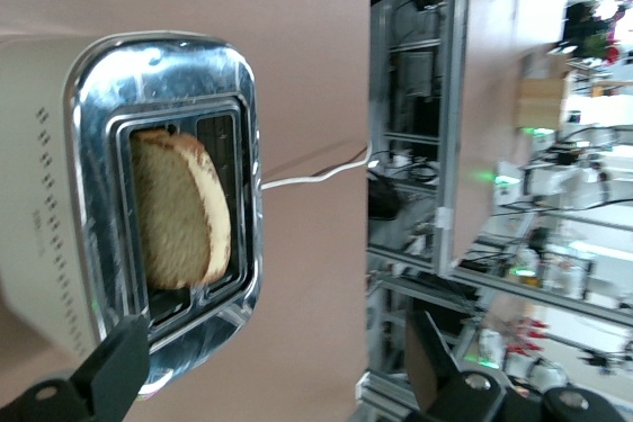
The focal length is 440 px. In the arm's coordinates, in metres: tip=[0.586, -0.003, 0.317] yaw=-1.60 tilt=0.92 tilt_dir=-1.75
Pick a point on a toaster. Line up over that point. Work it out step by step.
Toaster: pixel (23, 195)
Where the gripper would land: (85, 232)
Gap right in the picture ≈ -0.005 m
Gap up in the picture ≈ 0.011 m
Picture right, in the arm's axes = (cos(yaw), sin(yaw)) = (cos(-1.60), sin(-1.60)) = (-0.029, -1.000)
Picture up, in the arm's axes = (-sin(yaw), cos(yaw)) = (1.000, -0.029)
Move = gap right × picture right + gap up × picture up = -0.005 × (-0.029, -1.000) + 0.011 × (1.000, -0.029) = (0.011, 0.005) m
Goal = tip + move = (0.586, -0.003) + (0.011, 0.005) = (0.597, 0.002) m
Length of the move = √(0.011² + 0.005²) = 0.012 m
Lined up before the move (within 0.02 m)? 0.012 < 0.02, so yes
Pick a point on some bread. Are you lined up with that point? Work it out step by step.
Bread: pixel (175, 211)
Where the gripper would land: (85, 232)
Gap right in the picture ≈ 0.048 m
Gap up in the picture ≈ 0.002 m
Picture right, in the arm's axes = (cos(yaw), sin(yaw)) = (cos(-1.60), sin(-1.60)) = (-0.029, -1.000)
Picture up, in the arm's axes = (-sin(yaw), cos(yaw)) = (1.000, -0.029)
Move = gap right × picture right + gap up × picture up = 0.048 × (-0.029, -1.000) + 0.002 × (1.000, -0.029) = (0.001, -0.048) m
Goal = tip + move = (0.586, -0.003) + (0.001, -0.048) = (0.587, -0.051) m
Length of the move = √(0.001² + (-0.048)²) = 0.048 m
Lined up (within 0.02 m)? 0.048 ≥ 0.02, so no
